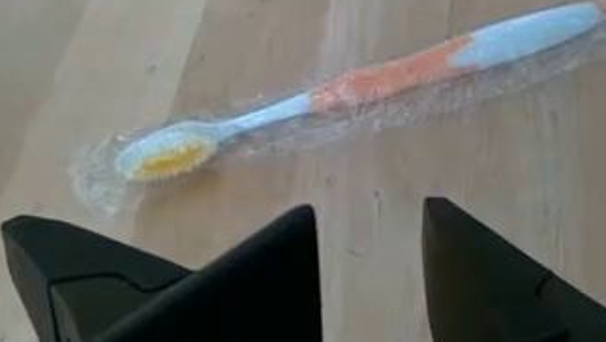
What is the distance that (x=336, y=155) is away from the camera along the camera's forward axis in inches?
8.21

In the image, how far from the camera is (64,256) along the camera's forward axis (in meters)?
0.083

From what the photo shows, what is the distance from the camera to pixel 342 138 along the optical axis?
0.211 m

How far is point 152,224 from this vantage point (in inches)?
8.09

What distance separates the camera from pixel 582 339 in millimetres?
62

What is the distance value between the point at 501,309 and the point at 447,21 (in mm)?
177

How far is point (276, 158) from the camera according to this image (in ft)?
0.690

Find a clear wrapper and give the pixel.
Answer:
(364,91)

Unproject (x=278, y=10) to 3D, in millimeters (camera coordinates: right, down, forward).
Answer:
(-9, -63, 236)

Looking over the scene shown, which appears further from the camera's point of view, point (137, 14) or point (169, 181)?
point (137, 14)

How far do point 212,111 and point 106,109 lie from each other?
0.128 ft

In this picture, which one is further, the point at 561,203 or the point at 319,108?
the point at 319,108

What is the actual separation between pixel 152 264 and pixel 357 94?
14.8cm

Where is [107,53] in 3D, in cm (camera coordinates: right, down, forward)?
(-7.4, -4.5, 23.5)

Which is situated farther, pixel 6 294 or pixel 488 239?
pixel 6 294

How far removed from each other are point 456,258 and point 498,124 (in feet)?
0.440

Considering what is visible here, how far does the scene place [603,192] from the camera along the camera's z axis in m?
0.193

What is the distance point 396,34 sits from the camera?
0.740 feet
